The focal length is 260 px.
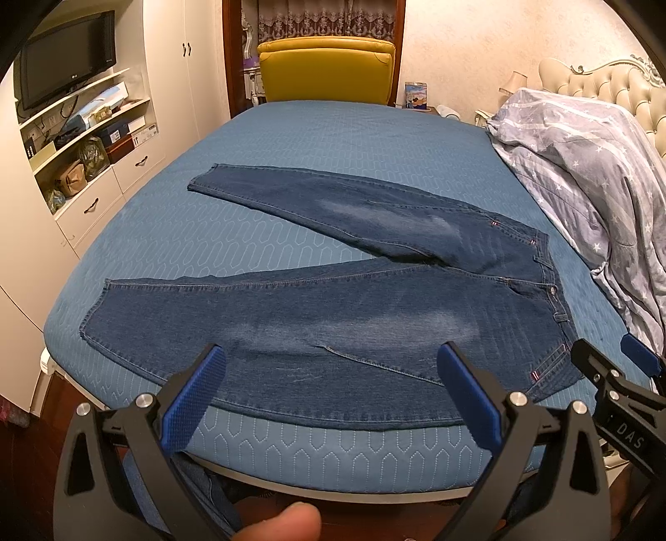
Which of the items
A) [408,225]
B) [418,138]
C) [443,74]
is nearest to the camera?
[408,225]

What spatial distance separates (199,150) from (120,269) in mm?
656

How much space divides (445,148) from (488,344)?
872 mm

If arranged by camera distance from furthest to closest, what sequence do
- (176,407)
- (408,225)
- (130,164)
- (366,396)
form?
(130,164), (408,225), (366,396), (176,407)

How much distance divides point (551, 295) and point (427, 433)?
0.381m

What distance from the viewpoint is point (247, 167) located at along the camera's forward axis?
0.675m

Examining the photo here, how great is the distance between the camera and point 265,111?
125.0 cm

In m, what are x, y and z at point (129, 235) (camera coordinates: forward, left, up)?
(0.497, 0.519, 0.098)

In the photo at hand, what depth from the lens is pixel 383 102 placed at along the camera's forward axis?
4.744 ft

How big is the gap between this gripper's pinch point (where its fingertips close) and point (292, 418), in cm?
20.5

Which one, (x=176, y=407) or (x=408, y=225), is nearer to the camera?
(x=176, y=407)

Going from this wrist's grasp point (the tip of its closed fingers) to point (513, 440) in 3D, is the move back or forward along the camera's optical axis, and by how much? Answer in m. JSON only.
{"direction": "back", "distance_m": 0.082}

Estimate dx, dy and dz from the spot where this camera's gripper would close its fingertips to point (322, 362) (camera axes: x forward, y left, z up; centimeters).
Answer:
(19.1, 1.4, -8.0)

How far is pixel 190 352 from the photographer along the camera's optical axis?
31.2cm

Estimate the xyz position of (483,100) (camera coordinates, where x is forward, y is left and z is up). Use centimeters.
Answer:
(170.5, -141.1, 162.7)

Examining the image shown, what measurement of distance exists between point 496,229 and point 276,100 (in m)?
1.659

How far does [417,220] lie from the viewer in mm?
524

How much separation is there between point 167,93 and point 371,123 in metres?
1.656

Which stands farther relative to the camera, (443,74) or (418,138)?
(443,74)

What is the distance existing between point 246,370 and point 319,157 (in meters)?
0.663

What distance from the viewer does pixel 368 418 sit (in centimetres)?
27.4

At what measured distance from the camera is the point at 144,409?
60 mm

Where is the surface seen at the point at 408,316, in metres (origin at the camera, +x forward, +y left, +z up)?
(0.369, -0.112, -0.062)

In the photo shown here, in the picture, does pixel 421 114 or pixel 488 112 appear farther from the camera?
pixel 488 112

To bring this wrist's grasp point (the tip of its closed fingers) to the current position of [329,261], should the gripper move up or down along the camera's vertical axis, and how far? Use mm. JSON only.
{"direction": "up", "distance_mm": 55}

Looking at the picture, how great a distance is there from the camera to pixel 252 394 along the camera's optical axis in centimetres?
28.7

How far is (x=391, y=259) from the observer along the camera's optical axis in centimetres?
43.8
